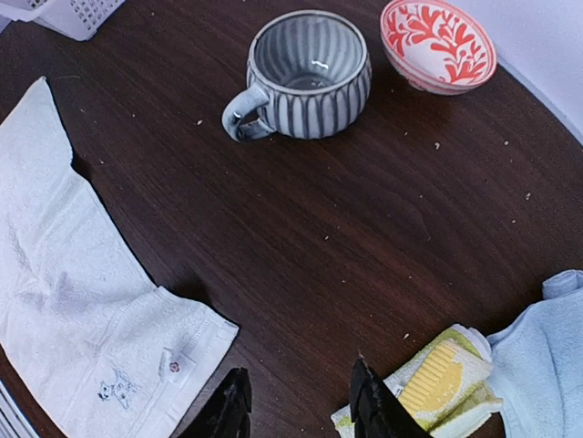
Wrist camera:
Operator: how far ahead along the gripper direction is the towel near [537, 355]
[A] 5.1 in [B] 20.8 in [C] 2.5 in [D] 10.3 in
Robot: C
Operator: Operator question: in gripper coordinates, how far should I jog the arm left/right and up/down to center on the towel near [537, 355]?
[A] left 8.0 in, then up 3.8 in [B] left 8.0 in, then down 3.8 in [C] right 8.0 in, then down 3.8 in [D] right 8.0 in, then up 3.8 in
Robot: C
